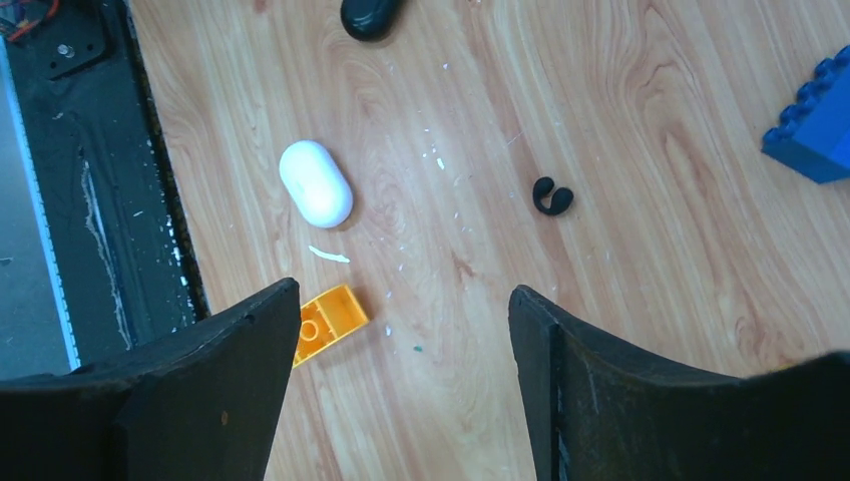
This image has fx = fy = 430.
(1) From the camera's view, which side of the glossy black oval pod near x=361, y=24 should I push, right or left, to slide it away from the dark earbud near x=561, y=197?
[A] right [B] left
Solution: A
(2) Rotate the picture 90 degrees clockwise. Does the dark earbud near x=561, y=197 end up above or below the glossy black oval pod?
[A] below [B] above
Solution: A
